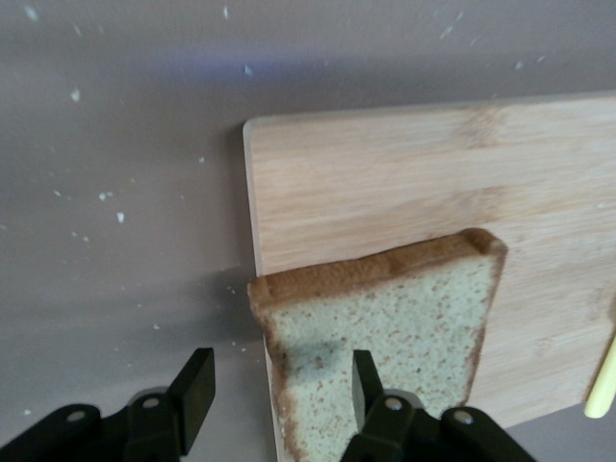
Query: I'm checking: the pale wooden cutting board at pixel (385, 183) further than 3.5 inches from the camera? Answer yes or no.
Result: Yes.
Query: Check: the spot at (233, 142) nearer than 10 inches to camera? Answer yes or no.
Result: Yes.
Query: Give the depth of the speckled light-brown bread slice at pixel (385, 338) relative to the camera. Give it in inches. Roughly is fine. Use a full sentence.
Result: The speckled light-brown bread slice at pixel (385, 338) appears at a camera distance of 7 inches.
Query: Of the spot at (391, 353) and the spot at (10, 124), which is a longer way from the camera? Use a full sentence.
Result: Of the spot at (391, 353) and the spot at (10, 124), the more distant from the viewpoint is the spot at (391, 353).
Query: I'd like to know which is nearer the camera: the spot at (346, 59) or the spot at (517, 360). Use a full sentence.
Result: From the camera's viewpoint, the closer of the spot at (346, 59) and the spot at (517, 360) is the spot at (346, 59).
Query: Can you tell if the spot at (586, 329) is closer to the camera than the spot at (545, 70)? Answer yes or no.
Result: No.
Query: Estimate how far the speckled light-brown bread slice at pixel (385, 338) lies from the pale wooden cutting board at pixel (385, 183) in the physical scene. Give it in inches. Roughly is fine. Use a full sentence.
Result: The Euclidean distance from the pale wooden cutting board at pixel (385, 183) to the speckled light-brown bread slice at pixel (385, 338) measures 3 inches.
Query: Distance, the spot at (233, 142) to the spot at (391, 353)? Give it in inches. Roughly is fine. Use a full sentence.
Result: In the real scene, the spot at (233, 142) and the spot at (391, 353) are separated by 5 inches, point to point.
